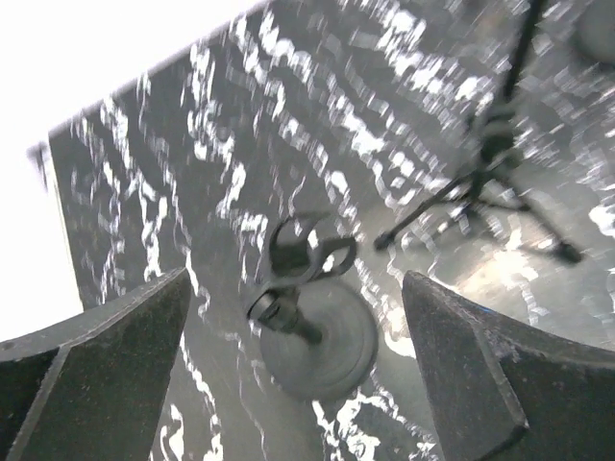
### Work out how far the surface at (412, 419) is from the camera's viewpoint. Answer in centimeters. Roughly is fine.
32 cm from the camera.

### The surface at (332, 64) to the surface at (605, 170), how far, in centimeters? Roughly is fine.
Somewhere around 32 cm.

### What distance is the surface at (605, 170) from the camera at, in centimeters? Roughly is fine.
It's roughly 35 cm from the lens.

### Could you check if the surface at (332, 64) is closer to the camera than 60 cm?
yep

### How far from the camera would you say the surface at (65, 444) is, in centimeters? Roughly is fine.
Its depth is about 7 cm.

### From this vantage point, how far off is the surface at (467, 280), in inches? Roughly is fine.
Roughly 14 in.

